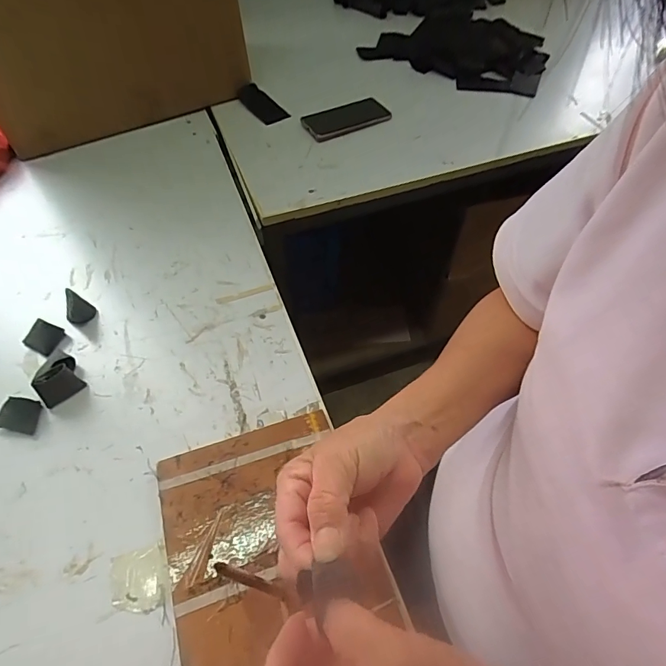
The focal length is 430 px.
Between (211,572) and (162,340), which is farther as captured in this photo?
(162,340)

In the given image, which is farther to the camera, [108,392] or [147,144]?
[147,144]

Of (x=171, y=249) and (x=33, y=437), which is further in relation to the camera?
(x=171, y=249)

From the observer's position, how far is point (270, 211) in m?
0.671

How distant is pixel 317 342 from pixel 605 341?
1017 millimetres

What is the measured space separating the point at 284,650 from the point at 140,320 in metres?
0.452

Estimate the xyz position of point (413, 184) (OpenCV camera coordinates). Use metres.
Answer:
(0.135, -0.249, 0.723)

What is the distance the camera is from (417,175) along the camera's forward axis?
2.403 ft

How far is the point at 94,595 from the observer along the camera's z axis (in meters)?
0.381

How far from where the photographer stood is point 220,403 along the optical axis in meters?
0.490

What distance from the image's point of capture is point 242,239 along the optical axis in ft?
2.092

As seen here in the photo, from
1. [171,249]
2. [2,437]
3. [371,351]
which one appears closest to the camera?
[2,437]

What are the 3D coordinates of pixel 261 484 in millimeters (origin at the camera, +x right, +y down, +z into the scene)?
(-71, 149, 423)

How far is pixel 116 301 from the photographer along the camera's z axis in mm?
569

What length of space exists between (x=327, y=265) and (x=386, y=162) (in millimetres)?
374

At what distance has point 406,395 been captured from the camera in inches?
12.21

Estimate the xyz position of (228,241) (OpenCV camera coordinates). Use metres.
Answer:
(-0.153, -0.134, 0.633)

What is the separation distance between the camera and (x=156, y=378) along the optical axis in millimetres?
506

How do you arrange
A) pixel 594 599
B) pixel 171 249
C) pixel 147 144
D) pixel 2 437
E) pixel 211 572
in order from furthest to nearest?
1. pixel 147 144
2. pixel 171 249
3. pixel 2 437
4. pixel 211 572
5. pixel 594 599

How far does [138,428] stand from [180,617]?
0.631 feet

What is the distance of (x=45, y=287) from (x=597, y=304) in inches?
25.08

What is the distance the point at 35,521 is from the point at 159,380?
176 millimetres

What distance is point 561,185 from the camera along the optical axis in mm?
310
